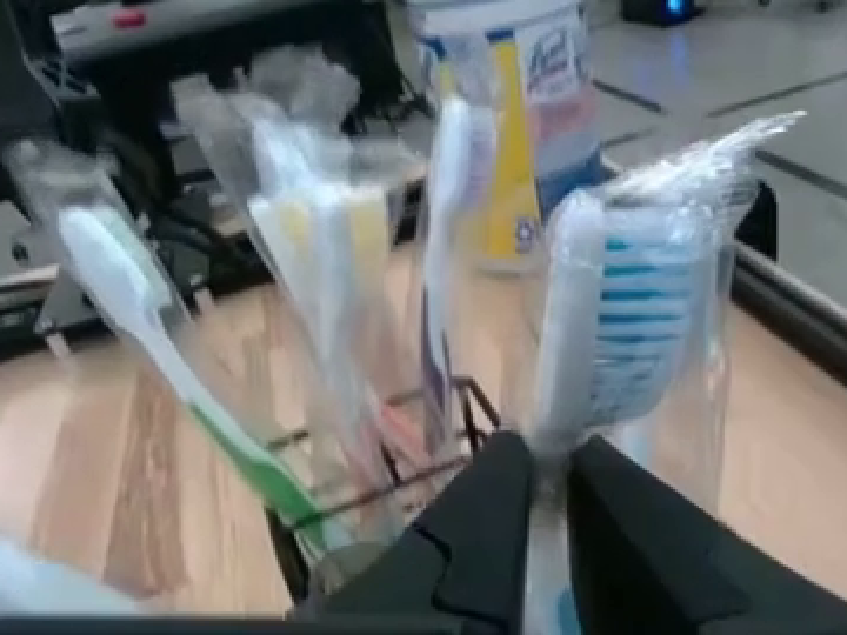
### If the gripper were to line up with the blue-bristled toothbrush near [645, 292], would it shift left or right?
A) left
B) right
B

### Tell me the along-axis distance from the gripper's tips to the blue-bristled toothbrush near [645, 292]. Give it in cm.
1.6 centimeters

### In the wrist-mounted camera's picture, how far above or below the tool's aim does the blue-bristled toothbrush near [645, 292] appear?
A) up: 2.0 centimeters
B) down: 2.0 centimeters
A

